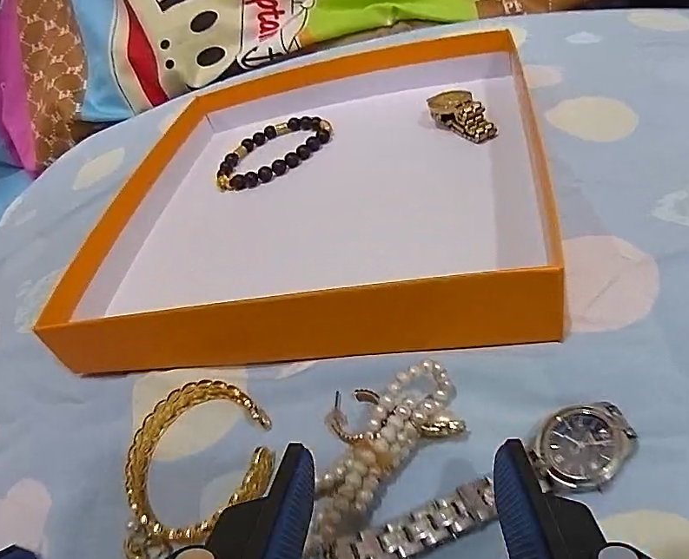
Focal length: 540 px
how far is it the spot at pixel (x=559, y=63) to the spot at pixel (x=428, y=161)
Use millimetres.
Approximately 128 millimetres.
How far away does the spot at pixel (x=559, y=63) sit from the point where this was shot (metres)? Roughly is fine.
Its depth is about 0.30 metres.
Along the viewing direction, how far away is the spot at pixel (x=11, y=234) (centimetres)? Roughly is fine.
It's roughly 39 centimetres from the lens.
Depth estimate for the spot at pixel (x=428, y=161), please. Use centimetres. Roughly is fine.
The spot at pixel (x=428, y=161) sits about 25 centimetres away.
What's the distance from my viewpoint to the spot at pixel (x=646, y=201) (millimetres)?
Close to 191 millimetres.
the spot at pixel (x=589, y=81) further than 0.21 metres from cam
Yes.
